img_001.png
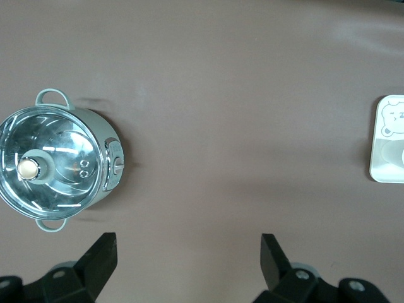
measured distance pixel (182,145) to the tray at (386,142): 0.52 m.
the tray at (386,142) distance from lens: 0.62 m.
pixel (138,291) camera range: 0.68 m.
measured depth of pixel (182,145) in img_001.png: 0.63 m.
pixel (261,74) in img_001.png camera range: 0.61 m.
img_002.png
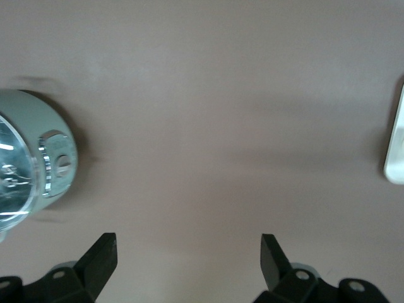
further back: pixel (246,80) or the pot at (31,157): Pixel (246,80).
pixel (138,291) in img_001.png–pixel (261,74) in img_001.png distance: 0.67 m.
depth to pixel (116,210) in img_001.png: 0.65 m.
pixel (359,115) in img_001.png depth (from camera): 0.61 m.
